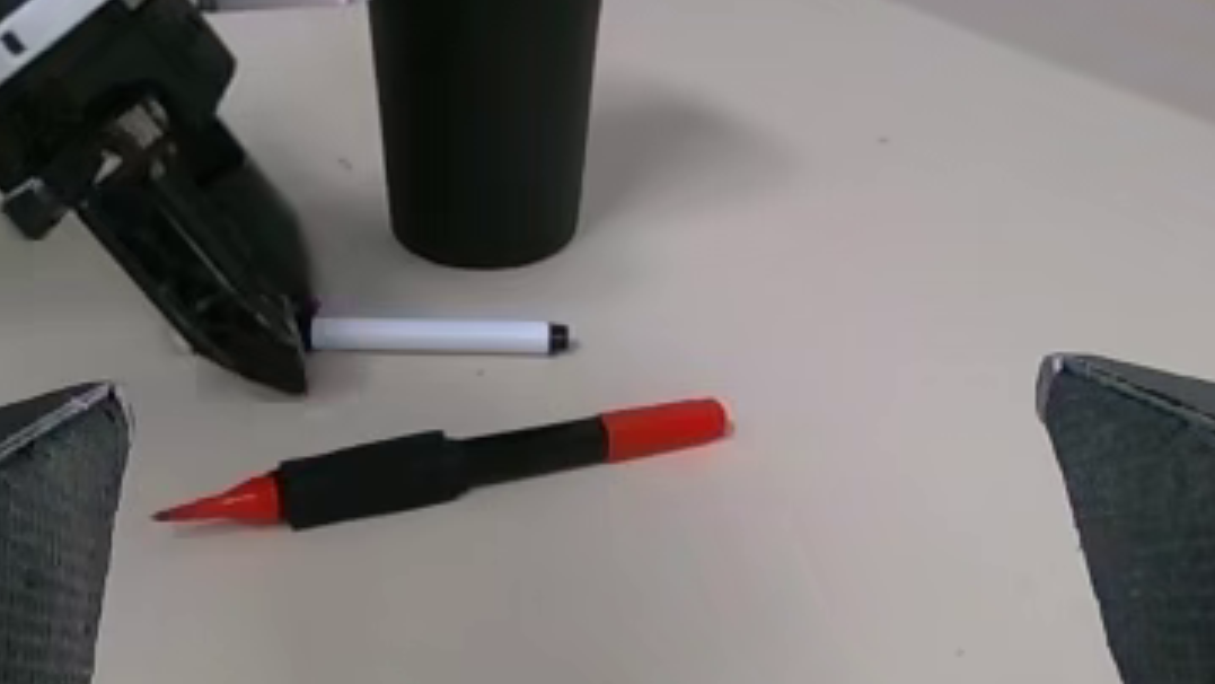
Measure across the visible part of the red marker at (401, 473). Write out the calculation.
True size: about 13.1 cm
Endpoints: (186, 520), (718, 406)
Size in the image = sqrt((718 - 186)^2 + (520 - 406)^2) = 544 px
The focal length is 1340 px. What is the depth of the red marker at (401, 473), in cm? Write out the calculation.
Distance = focal length * true size / size in the image = 1340 * 13.1 / 544 = 32.3 cm
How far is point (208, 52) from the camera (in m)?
0.333
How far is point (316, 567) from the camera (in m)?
0.296
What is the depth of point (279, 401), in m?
0.355
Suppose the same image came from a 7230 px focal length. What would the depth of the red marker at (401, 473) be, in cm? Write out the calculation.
Distance = focal length * true size / size in the image = 7230 * 13.1 / 544 = 174.1 cm
